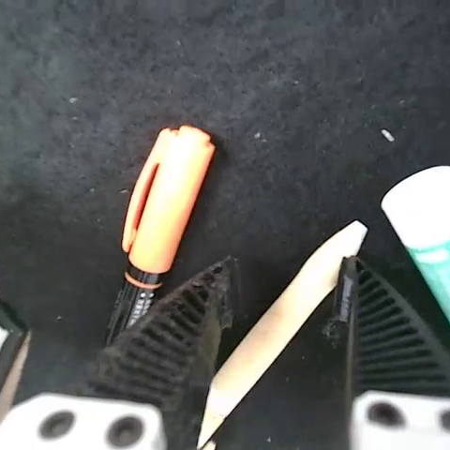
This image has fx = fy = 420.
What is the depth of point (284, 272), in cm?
12.7
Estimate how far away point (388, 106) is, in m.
0.110
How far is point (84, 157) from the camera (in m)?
0.117
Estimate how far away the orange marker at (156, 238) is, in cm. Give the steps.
Physical span ≈ 1.6 cm
Endpoints: (125, 226), (177, 246)
Span in pixels = √((177 − 125)² + (246 − 226)²) = 56 px
Depth = focal length × physical span ÷ span in pixels = 420 × 1.6 ÷ 56 = 12.0 cm
